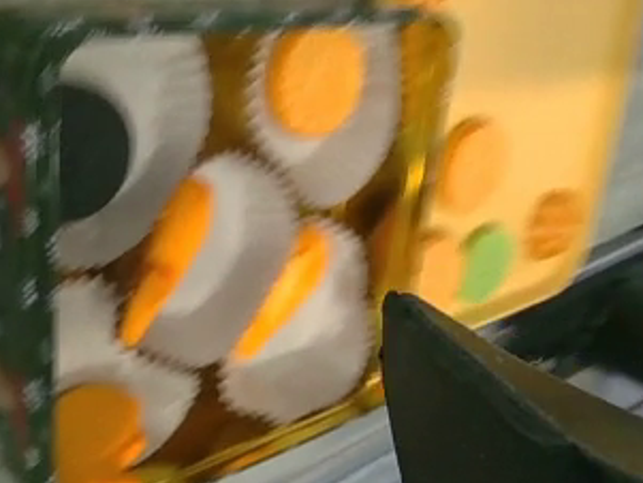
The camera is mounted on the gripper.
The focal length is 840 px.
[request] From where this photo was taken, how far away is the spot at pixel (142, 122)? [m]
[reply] about 0.279 metres
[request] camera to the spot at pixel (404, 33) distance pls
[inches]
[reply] about 12.5 inches
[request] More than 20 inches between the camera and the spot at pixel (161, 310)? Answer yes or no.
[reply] no
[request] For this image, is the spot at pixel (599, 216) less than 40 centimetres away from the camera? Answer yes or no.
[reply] no
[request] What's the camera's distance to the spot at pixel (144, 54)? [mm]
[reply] about 274 millimetres
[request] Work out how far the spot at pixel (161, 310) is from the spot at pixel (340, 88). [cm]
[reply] about 10.9 centimetres
